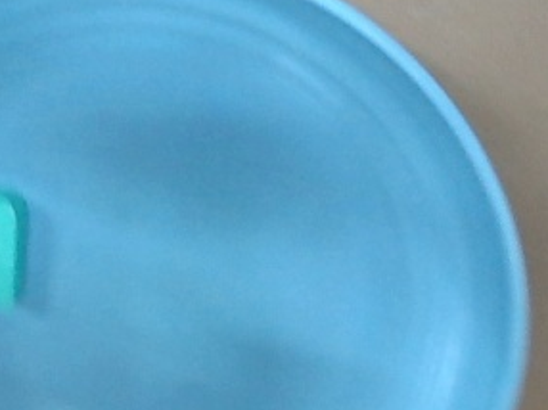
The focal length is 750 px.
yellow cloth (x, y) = Not visible
